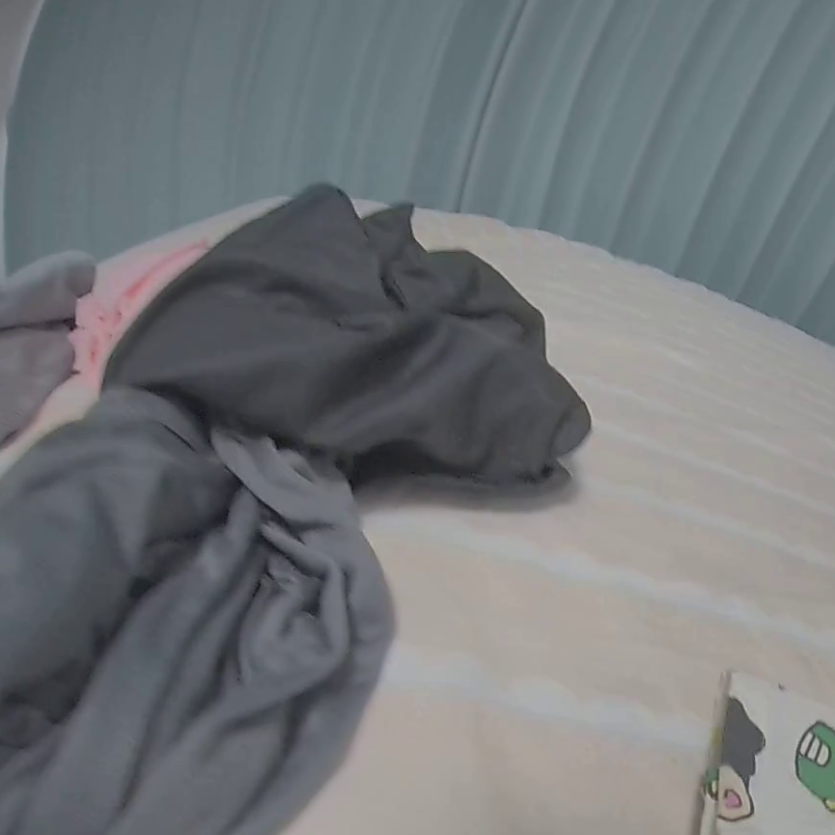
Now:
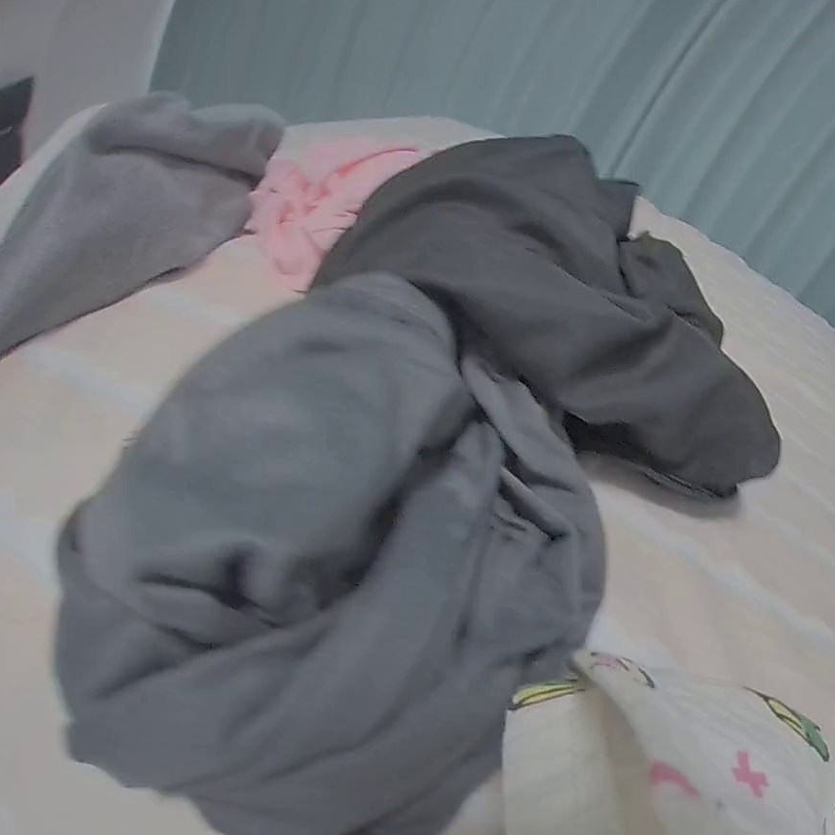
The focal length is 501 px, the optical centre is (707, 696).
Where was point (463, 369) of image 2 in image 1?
[213, 444]
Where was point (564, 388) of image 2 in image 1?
[309, 429]
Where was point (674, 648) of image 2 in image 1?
[486, 658]
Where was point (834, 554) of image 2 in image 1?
[703, 508]
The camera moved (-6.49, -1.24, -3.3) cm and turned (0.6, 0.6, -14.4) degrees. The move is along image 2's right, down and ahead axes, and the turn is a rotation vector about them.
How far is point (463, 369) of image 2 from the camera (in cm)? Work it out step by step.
Match in image 1: (213, 444)
Lens distortion: too large to triangulate
Estimated depth ≈ 15.5 cm
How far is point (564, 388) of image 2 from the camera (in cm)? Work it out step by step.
Match in image 1: (309, 429)
Lens distortion: too large to triangulate
Estimated depth ≈ 17.3 cm
